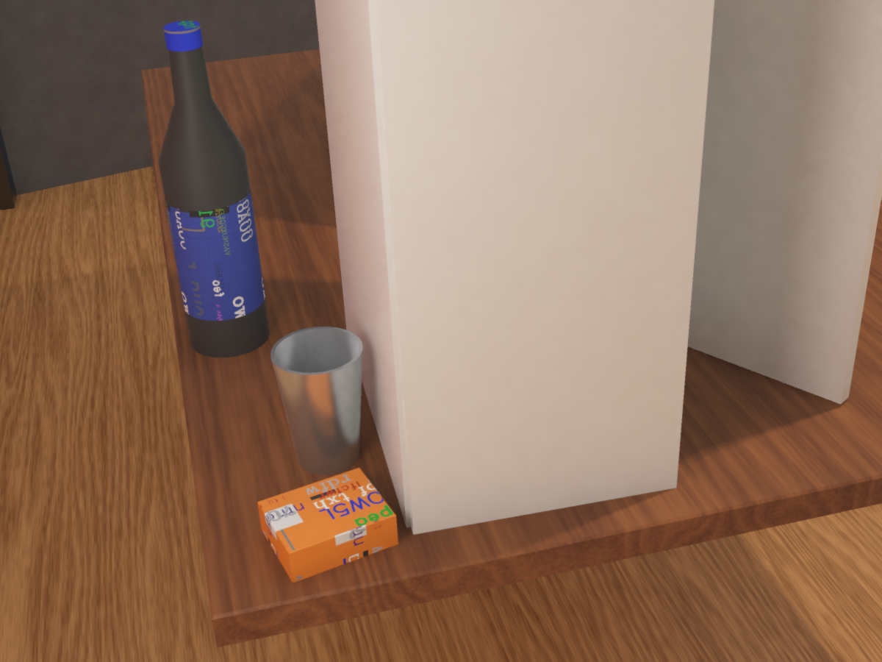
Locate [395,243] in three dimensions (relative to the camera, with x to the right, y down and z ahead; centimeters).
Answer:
(-2.9, -5.5, 73.8)

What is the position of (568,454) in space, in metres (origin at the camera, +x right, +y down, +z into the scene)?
(0.094, 0.090, 0.854)

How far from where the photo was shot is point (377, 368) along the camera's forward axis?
90.2 cm

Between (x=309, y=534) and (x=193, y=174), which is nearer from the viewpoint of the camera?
(x=309, y=534)

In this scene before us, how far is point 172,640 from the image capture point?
65.86 inches

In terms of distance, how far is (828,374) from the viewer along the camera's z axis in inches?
38.25

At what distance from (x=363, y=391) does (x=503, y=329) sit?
0.883 feet

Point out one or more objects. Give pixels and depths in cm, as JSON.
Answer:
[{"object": "cup", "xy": [321, 396], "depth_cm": 87.7}]

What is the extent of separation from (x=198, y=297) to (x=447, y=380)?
34.8cm

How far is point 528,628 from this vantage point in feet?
5.46

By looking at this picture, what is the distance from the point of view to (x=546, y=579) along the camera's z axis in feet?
5.74

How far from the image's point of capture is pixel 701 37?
0.71 m

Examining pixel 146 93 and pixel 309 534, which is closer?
pixel 309 534

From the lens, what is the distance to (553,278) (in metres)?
0.78

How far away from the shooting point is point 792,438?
94.2 centimetres

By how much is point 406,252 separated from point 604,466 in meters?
0.24

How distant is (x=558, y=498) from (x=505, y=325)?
162mm

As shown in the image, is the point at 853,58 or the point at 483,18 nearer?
the point at 483,18
